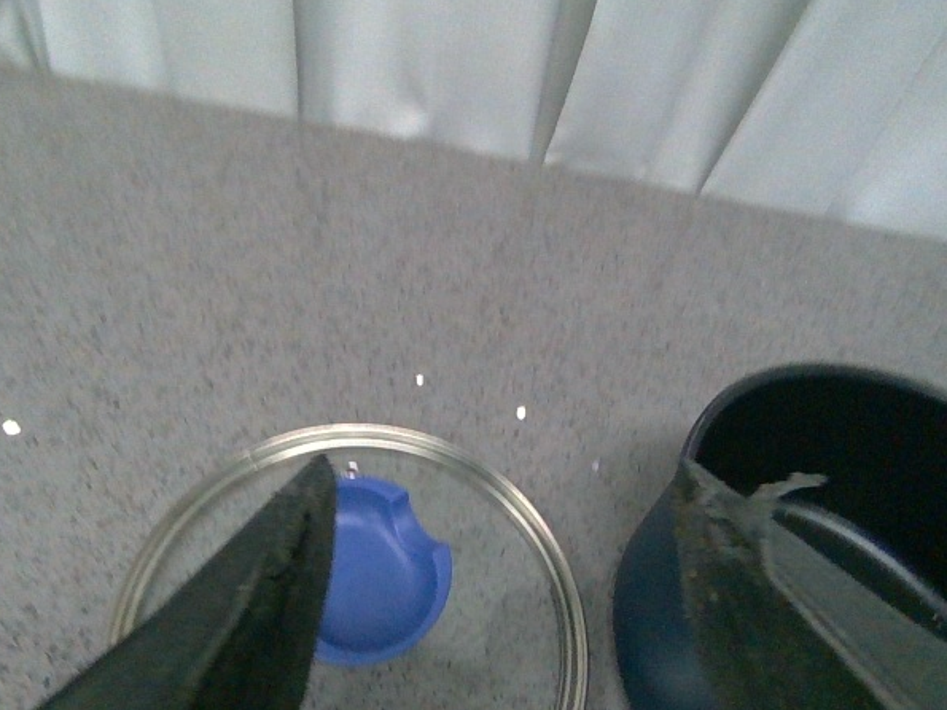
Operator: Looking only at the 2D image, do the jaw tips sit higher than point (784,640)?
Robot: Yes.
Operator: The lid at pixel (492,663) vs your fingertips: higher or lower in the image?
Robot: In the image, the lid at pixel (492,663) appears lower than the fingertips.
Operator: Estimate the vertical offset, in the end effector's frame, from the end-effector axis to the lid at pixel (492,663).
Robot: Move 14.0 centimetres down.
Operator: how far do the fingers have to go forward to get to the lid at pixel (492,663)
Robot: 6.4 centimetres more.
